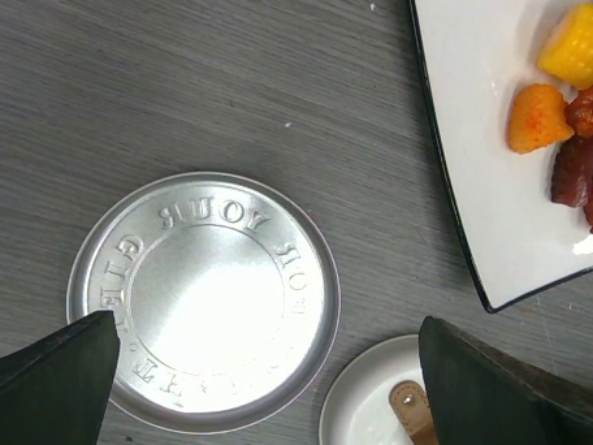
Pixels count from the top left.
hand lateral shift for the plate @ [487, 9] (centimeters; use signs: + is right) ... +10.9
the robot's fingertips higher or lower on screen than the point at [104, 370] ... higher
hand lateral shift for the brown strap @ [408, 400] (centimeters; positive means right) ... +7.4
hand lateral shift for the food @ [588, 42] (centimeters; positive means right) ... +15.0
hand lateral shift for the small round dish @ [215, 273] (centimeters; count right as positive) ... -2.9
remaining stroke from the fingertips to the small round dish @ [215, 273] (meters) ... 0.086
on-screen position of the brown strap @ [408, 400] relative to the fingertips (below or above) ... below
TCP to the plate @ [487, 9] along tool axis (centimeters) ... 18.0
